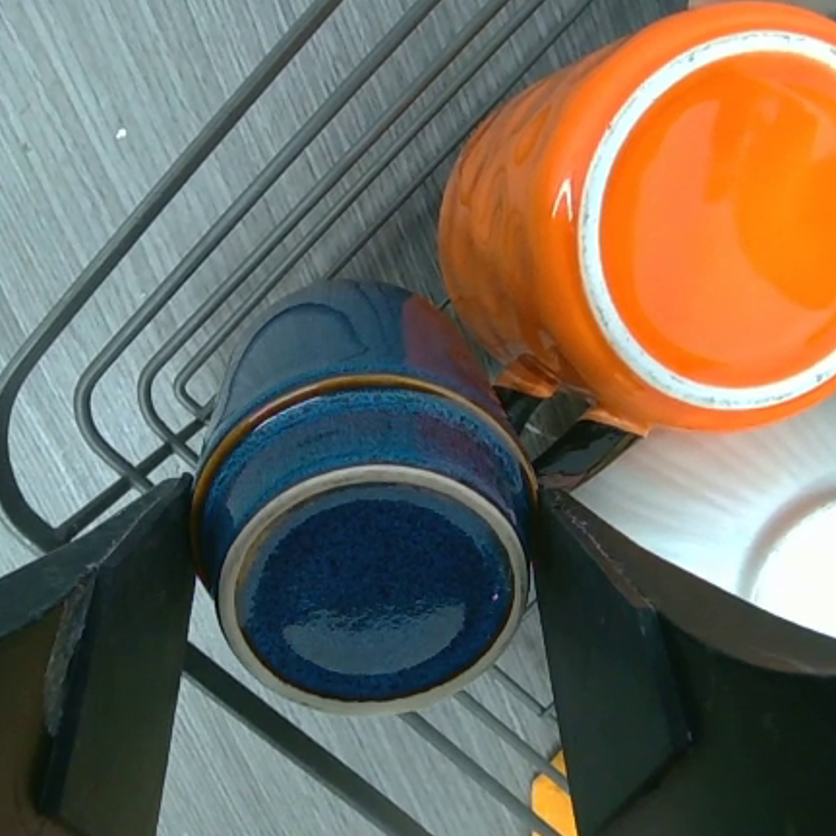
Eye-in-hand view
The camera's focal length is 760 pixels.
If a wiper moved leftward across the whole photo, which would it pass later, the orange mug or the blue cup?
The blue cup.
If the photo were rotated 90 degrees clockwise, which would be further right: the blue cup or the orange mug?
The orange mug.
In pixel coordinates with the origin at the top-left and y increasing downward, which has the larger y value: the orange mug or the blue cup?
The blue cup.
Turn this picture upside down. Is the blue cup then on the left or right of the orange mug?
Right.
